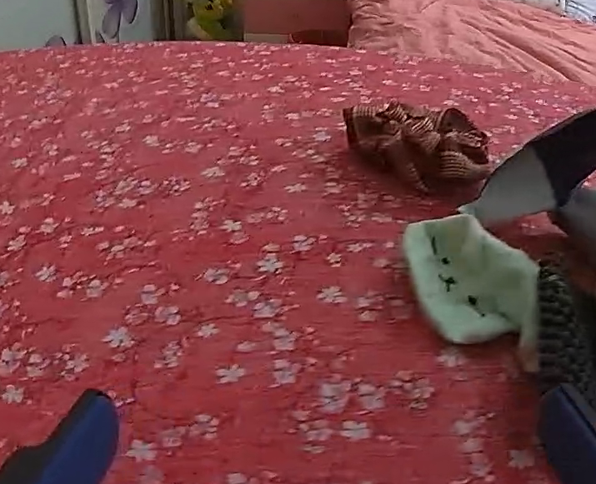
Question: What's the range from the camera to pixel [382, 311]?
Answer: 23.0 centimeters

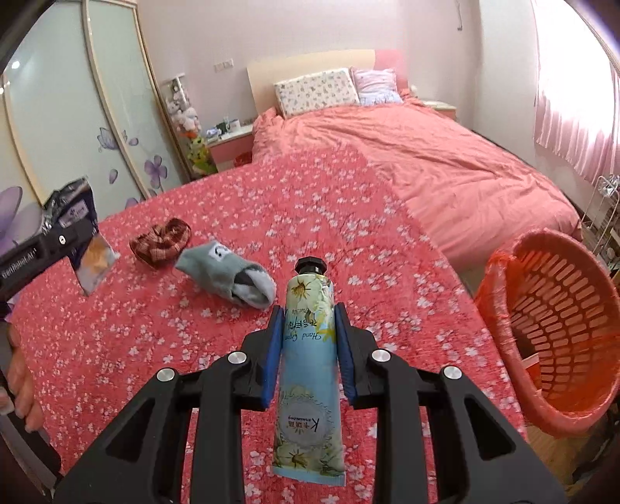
Question: What's the range from the camera to pixel [255, 195]?
Answer: 35.3 centimeters

